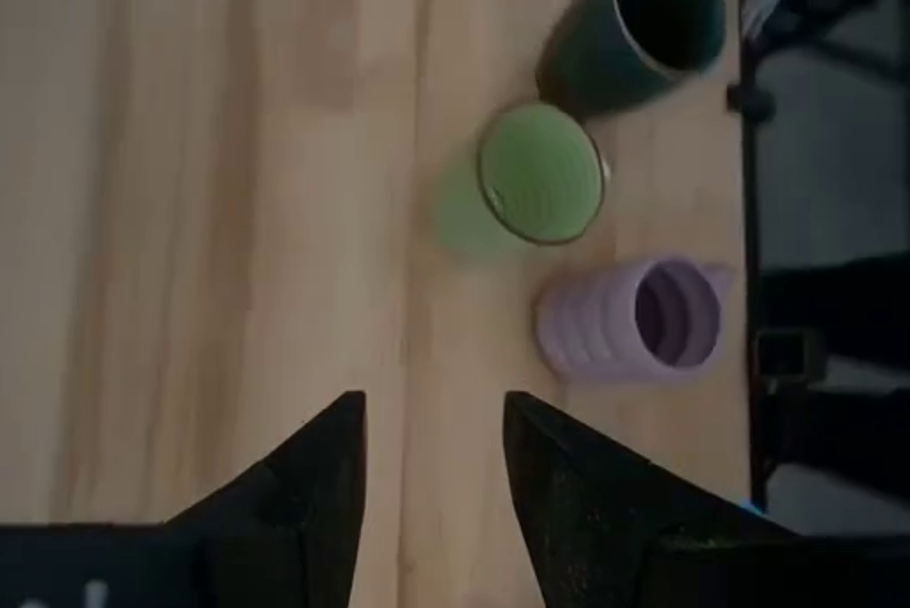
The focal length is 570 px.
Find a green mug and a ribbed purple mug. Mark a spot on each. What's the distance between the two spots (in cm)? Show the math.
Green mug: at (629, 46), depth ≈ 35.6 cm
Ribbed purple mug: at (629, 318), depth ≈ 34.8 cm
Offset across the image ≈ 17.1 cm
Depth offset = 35.6 - 34.8 = 0.8 cm
Straight-line distance = √(offset across the image² + depth offset²) = √(17.1² + 0.8²) = 17.1 cm
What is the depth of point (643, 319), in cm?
43.2
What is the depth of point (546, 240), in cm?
33.3
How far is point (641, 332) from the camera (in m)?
0.429
